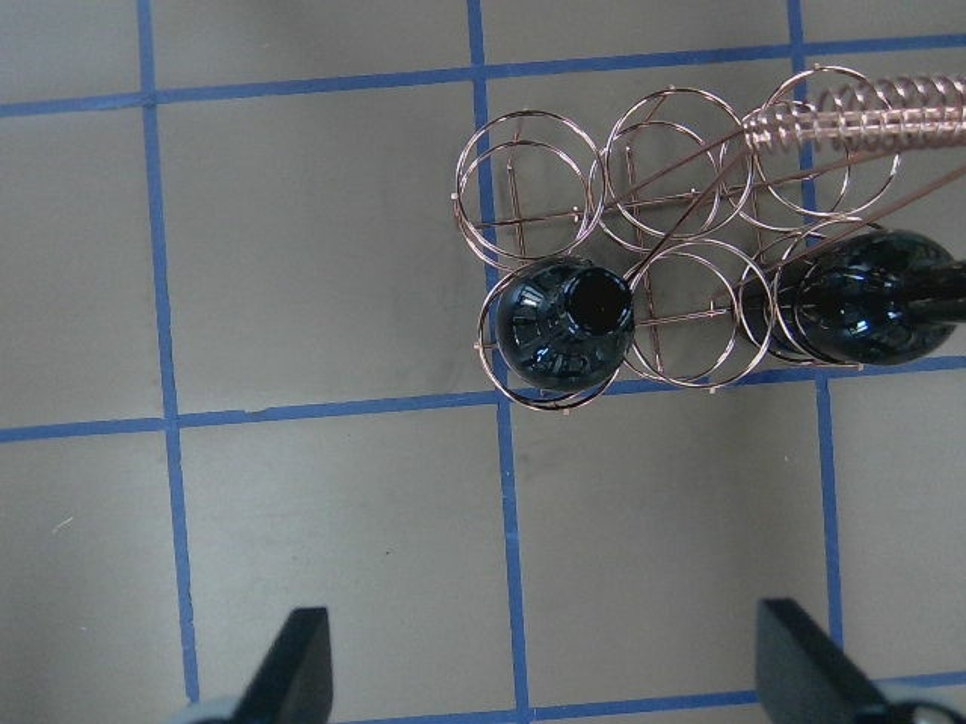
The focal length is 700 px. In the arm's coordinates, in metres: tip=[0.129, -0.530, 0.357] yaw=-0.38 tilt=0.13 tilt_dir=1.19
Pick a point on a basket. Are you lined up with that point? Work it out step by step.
Basket: at (861, 113)
Spot straight below the gripper: (505, 458)
Error right in the picture ≈ 0.093 m
Error up in the picture ≈ 0.128 m
Picture right, in the arm's axes = (cos(yaw), sin(yaw)) = (cos(-0.38), sin(-0.38)) = (0.929, -0.371)
Picture up, in the arm's axes = (-sin(yaw), cos(yaw)) = (0.371, 0.929)
Move = error right × picture right + error up × picture up = 0.093 × (0.929, -0.371) + 0.128 × (0.371, 0.929) = (0.134, 0.084) m
Target = tip + move = (0.129, -0.530) + (0.134, 0.084) = (0.263, -0.446) m
Length of the move = √(0.134² + 0.084²) = 0.158 m
Lined up (within 0.02 m)? 0.158 ≥ 0.02, so no
